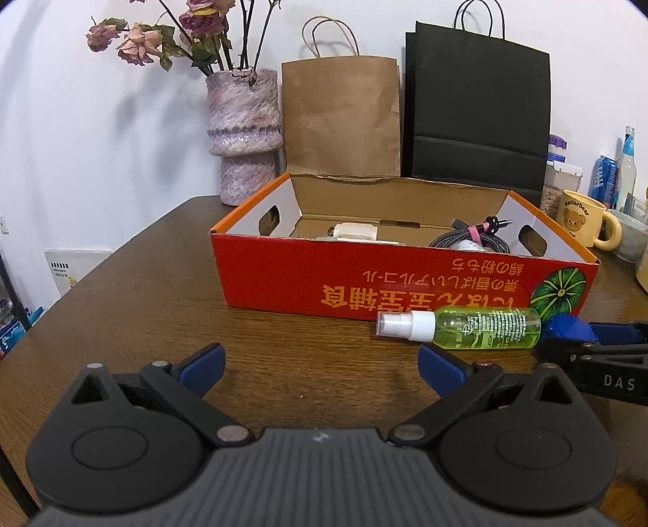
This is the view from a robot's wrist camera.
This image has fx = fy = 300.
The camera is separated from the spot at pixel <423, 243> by 37 cm.
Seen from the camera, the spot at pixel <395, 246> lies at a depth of 20 cm.
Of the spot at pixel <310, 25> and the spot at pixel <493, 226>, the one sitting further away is the spot at pixel <310, 25>.
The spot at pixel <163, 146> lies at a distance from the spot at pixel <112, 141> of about 17 cm.
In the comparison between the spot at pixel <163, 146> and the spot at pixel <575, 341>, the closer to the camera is the spot at pixel <575, 341>.
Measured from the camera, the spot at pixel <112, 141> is 58 cm away.
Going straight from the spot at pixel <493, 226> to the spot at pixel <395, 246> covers 17 cm.
